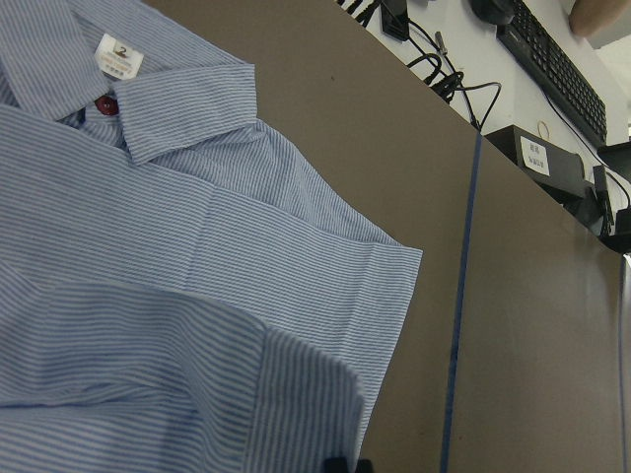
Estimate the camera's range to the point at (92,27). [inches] 11.0in
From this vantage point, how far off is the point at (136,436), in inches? 8.4in
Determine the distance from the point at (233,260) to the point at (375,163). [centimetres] 18.1cm
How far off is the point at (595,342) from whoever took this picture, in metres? 0.645m
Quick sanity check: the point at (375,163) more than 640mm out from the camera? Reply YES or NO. NO
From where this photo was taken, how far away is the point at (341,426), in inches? 6.5in
